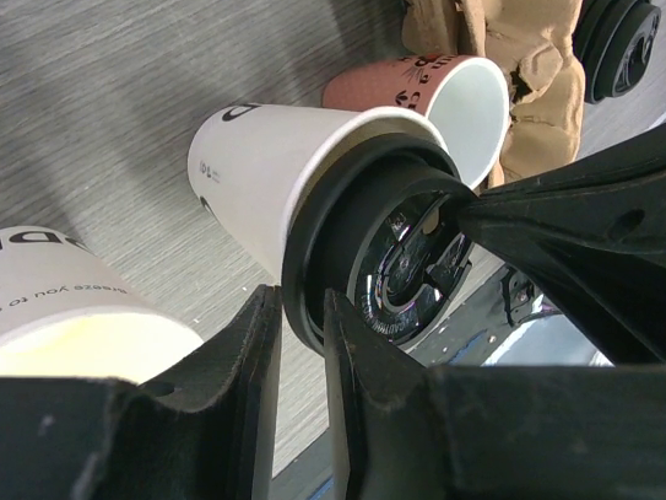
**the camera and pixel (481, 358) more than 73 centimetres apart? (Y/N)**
N

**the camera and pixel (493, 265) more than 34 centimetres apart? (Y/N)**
Y

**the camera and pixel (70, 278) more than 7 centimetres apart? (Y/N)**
Y

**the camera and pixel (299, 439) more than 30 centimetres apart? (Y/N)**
Y

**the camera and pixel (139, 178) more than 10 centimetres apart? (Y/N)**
Y

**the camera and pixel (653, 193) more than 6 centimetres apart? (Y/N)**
Y

